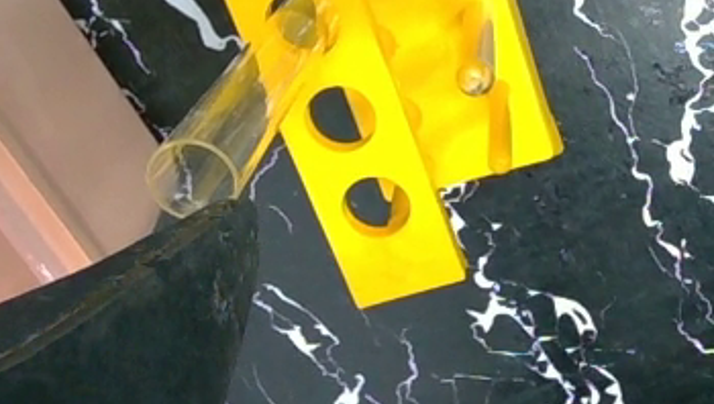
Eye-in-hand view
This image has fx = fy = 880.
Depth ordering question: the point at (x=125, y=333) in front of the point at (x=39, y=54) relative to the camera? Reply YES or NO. YES
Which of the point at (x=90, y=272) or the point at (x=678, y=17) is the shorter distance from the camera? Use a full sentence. When the point at (x=90, y=272) and the point at (x=678, y=17) are compared by distance to the camera, the closer is the point at (x=90, y=272).
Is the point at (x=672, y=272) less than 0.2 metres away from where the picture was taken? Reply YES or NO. NO
